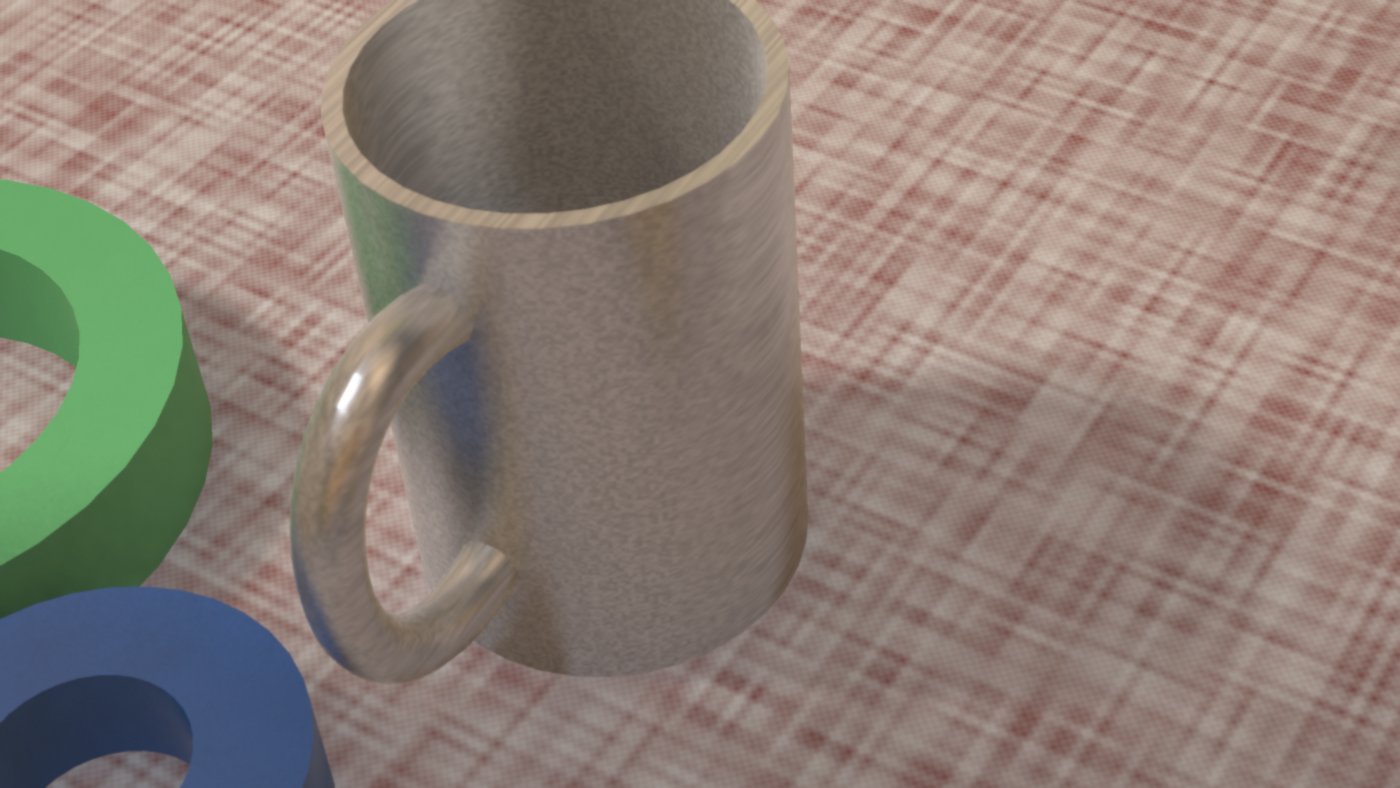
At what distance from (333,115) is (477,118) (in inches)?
1.68

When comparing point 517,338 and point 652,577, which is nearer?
point 517,338

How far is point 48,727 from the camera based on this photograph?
0.338 meters

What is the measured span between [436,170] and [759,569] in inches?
3.17

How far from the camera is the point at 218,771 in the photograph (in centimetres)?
32.1

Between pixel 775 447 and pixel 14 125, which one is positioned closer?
pixel 775 447

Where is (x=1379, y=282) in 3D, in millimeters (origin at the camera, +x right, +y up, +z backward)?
(124, 20, -407)

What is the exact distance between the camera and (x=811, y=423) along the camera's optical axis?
0.391 m

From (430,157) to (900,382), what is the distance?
0.099m

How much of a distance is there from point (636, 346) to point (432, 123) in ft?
0.198

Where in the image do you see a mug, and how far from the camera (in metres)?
(561, 335), 0.301 metres

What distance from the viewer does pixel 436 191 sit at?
1.149ft

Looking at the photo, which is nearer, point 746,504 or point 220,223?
point 746,504

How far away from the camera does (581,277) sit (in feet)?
0.967

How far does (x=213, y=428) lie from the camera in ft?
1.309

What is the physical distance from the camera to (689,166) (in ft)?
1.163

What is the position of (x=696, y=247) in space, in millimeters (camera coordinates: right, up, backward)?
(0, 20, -299)

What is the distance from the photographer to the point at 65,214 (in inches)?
16.03
